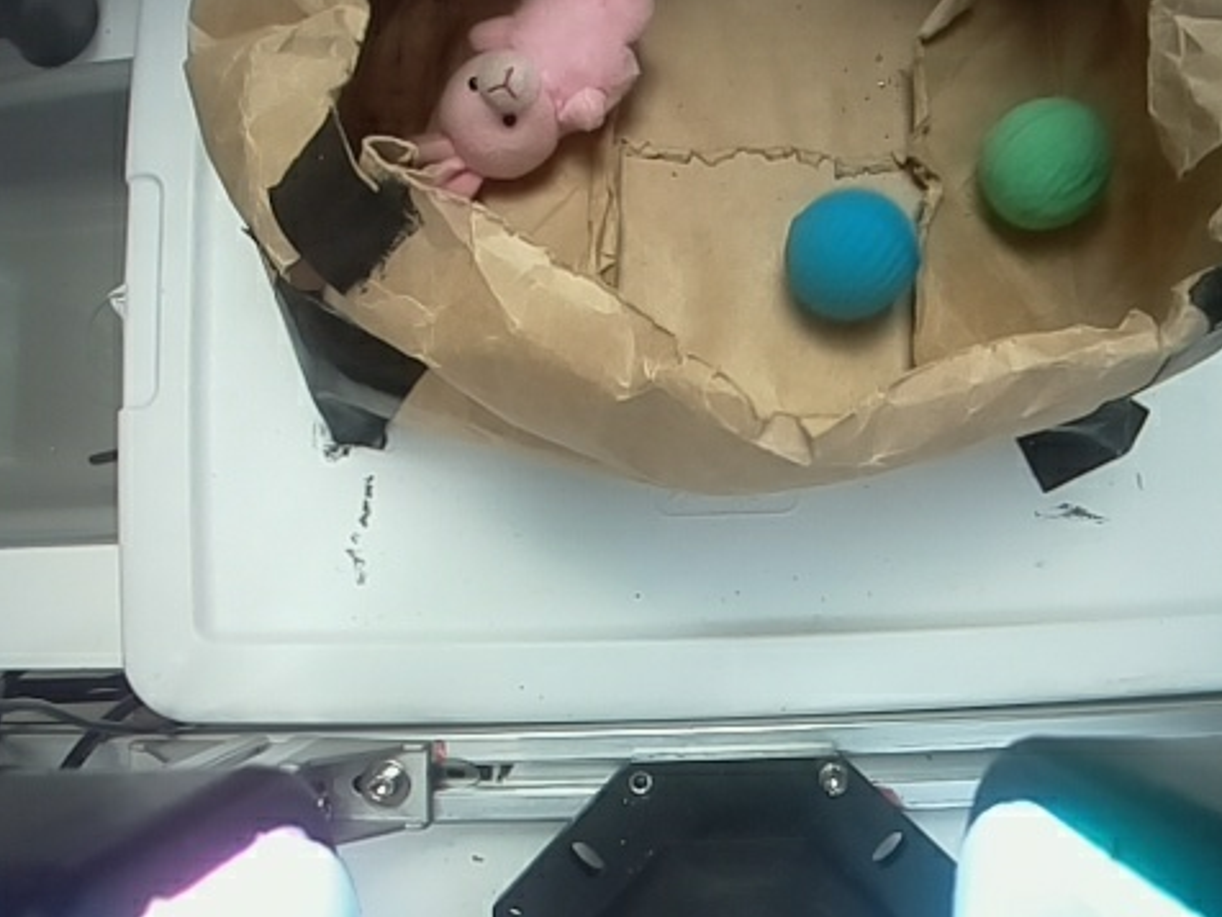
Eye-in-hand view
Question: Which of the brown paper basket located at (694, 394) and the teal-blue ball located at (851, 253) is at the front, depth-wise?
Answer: the brown paper basket

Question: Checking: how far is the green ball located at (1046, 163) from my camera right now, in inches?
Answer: 10.1 inches

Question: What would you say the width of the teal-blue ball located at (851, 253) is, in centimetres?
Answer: 4.1 centimetres

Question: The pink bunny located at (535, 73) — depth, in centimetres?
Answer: 25.9 centimetres

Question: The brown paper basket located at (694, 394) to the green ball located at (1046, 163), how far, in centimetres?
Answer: 17.7 centimetres

